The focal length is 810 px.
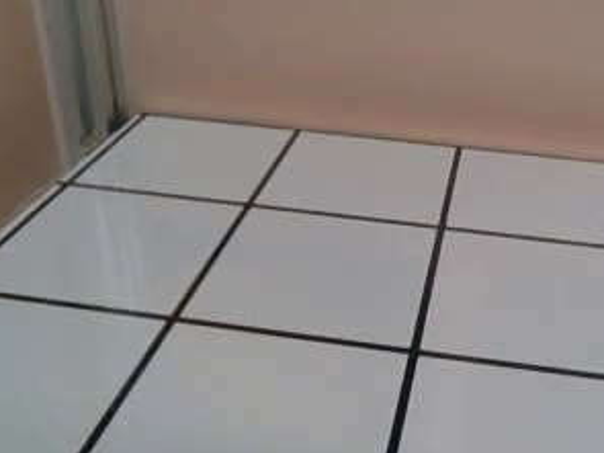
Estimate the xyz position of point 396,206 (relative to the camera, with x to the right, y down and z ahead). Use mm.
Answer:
(50, -11, 420)

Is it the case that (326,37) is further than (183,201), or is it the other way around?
(326,37)

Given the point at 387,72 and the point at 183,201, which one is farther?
the point at 387,72

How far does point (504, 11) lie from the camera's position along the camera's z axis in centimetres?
47.3

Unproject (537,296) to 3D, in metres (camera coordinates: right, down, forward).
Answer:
(0.104, 0.031, 0.347)

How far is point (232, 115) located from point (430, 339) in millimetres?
272

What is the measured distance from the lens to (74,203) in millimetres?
428

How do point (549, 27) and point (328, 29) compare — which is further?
point (328, 29)

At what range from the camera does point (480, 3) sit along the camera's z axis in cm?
47.4

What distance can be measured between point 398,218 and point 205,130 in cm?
15.5

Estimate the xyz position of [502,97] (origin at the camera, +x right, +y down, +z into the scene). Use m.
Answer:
(0.125, -0.081, 0.496)

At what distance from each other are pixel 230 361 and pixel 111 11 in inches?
11.85

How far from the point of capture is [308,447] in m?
0.28

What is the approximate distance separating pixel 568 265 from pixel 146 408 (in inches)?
7.81

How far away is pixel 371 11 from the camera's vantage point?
49.4cm

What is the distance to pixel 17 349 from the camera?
0.33 m

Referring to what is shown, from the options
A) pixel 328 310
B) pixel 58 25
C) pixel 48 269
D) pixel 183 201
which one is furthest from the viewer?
pixel 58 25

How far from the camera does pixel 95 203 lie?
0.43 m

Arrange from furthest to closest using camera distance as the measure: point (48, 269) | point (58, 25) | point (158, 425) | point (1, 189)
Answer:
point (58, 25)
point (1, 189)
point (48, 269)
point (158, 425)

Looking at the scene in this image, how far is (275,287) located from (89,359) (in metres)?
0.08

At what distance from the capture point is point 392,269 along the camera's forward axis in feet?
1.21

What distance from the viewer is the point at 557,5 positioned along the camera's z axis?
1.515 ft

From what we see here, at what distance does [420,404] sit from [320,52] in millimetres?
285
